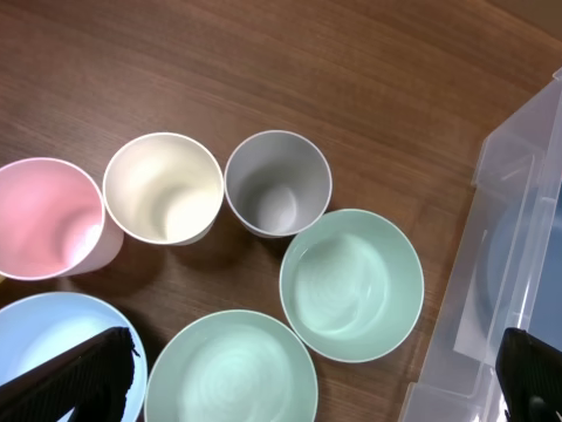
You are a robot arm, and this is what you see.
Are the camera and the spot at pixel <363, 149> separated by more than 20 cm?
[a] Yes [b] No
a

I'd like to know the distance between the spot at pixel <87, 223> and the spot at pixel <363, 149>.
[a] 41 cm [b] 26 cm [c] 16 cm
b

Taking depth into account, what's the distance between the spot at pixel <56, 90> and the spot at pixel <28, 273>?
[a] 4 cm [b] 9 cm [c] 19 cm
c

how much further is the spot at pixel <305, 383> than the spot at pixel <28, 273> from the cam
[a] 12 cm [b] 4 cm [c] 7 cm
b

